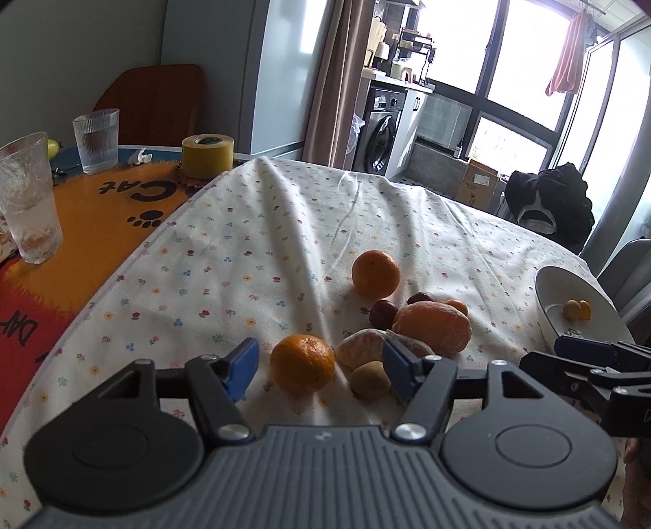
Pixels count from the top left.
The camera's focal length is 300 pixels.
Measured point to point, the surface at <534, 207> and the orange at <302, 363> are 1.3 metres apart.
Relative to the camera, the surface at <453, 183> sits at a depth of 2.5 metres.
The depth of the surface at <534, 207> is 1.0 metres.
Looking through the camera, the surface at <394, 129> is about 1.9 metres away.
In this photo, of the surface at <410, 159> and the orange at <302, 363>, the one closer to the camera is the orange at <302, 363>.
Of the surface at <381, 146> and the surface at <218, 389>, the one farther from the camera is the surface at <381, 146>.
Measured point to point, the surface at <477, 132> and the surface at <381, 146> are 1.2 metres apart.
